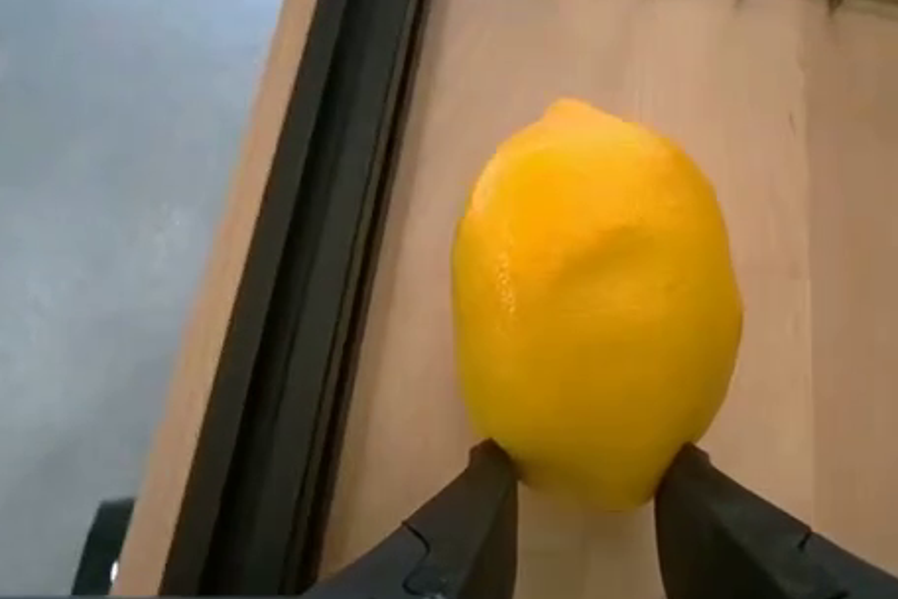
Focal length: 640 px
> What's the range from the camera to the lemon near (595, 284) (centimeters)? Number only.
8.5
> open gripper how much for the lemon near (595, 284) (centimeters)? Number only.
4.4
